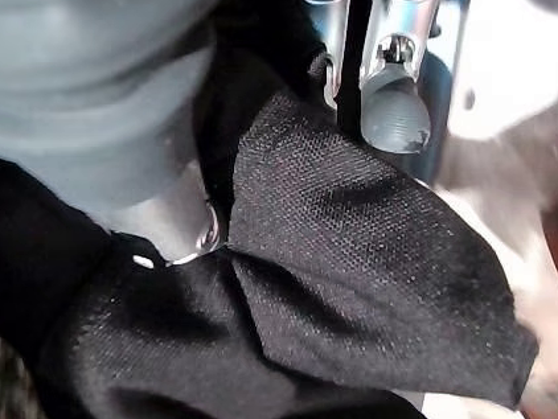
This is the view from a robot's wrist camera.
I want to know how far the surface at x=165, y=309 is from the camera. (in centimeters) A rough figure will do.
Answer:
About 9 centimeters from the camera.
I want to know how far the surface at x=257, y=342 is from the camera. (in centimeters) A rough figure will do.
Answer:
About 9 centimeters from the camera.
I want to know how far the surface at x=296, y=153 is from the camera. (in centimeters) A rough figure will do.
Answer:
About 8 centimeters from the camera.
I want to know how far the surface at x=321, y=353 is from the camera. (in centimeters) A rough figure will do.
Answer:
About 9 centimeters from the camera.
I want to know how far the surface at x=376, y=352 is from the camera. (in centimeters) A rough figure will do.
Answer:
About 8 centimeters from the camera.
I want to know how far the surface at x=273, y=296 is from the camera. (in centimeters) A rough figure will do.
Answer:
About 9 centimeters from the camera.
